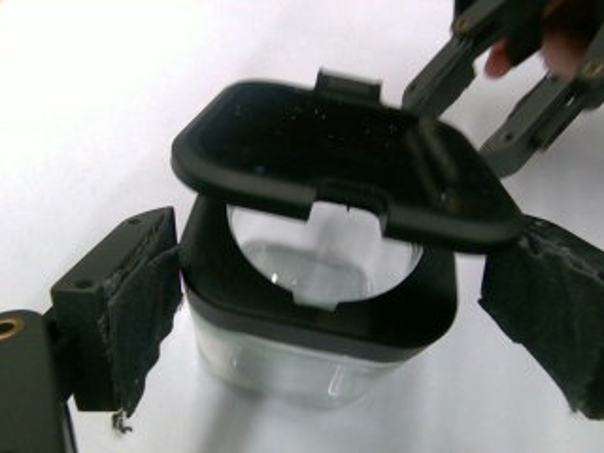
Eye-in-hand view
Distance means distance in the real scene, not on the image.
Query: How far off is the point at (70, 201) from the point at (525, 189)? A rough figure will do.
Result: about 10 in
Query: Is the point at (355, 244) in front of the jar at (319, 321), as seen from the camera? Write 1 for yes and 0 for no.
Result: 0
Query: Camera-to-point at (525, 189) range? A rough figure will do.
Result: about 10 in
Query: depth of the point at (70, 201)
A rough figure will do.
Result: about 8 in
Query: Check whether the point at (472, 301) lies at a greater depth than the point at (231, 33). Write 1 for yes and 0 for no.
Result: 0
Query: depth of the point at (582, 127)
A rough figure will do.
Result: about 11 in
